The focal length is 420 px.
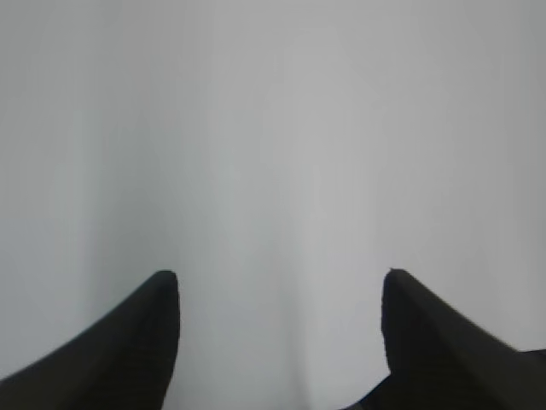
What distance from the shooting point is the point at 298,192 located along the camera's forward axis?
0.319m

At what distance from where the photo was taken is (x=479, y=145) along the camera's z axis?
32.6cm

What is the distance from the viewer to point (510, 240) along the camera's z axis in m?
0.311

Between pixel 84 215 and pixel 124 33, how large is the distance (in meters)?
0.151

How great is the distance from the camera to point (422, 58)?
1.119 feet

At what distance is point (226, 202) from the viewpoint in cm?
31.7

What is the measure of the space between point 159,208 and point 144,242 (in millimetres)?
27

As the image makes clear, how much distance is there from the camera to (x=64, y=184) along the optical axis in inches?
12.61

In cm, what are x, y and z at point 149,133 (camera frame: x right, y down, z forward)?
(-9.6, -4.5, 32.8)

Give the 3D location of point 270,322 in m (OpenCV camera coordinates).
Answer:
(-0.002, 0.093, 0.299)

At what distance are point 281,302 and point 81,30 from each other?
27.0cm

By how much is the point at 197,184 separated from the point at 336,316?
5.54 inches

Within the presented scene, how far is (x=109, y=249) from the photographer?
12.22 inches

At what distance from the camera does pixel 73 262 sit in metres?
0.308

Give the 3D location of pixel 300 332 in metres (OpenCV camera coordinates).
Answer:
(0.020, 0.100, 0.297)

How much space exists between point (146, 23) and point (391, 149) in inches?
8.78

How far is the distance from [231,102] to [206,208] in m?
0.087

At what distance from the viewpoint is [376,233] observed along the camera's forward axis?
1.024 ft
